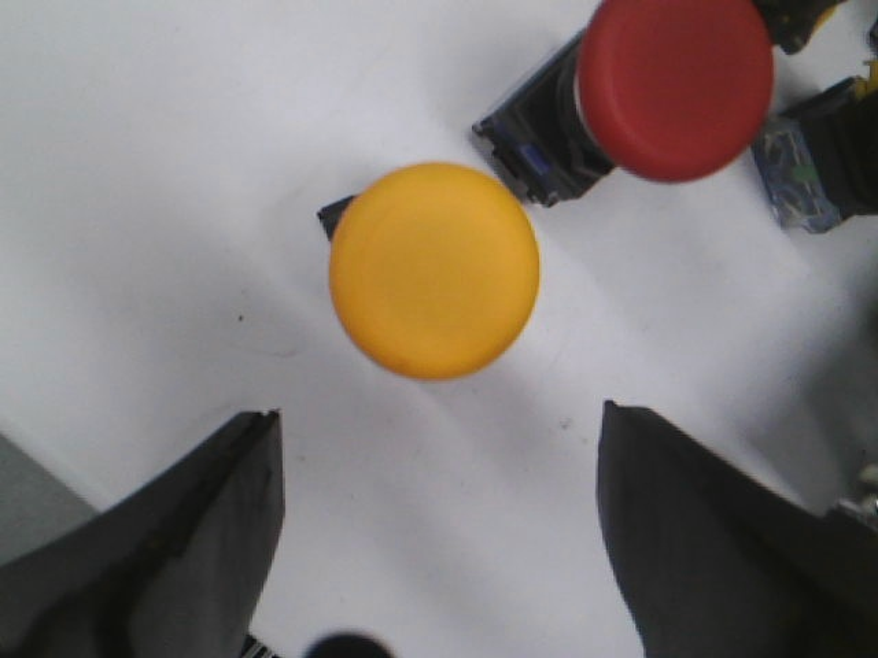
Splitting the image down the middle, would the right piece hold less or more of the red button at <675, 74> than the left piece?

more

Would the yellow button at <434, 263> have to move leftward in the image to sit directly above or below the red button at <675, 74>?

no

